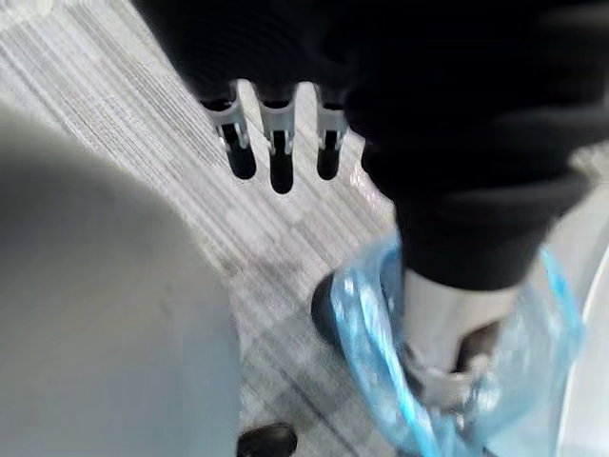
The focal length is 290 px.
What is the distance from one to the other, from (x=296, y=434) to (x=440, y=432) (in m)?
0.36

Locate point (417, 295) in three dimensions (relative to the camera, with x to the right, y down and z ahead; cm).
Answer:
(2.6, 1.4, 7.2)

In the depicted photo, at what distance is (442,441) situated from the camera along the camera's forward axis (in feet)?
0.85

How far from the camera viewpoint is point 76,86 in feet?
1.76

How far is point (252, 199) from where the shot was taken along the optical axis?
0.59 metres

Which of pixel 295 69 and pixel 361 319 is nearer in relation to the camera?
pixel 295 69

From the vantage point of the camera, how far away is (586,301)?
41.4cm

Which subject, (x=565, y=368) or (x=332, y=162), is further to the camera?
(x=565, y=368)

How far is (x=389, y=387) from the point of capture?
0.927 ft

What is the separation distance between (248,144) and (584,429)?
0.49 metres

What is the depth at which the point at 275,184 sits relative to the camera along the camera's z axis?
168 millimetres

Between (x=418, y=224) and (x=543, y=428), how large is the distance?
491mm

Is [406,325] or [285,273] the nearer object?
[406,325]

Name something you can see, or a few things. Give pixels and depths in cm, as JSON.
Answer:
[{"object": "blue bag", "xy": [514, 388], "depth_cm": 35.1}]

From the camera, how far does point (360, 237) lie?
0.64 m

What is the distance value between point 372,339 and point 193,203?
42.5 cm

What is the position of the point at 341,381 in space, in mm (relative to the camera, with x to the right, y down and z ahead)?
(58, 286, 572)

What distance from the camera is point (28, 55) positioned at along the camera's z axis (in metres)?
0.52
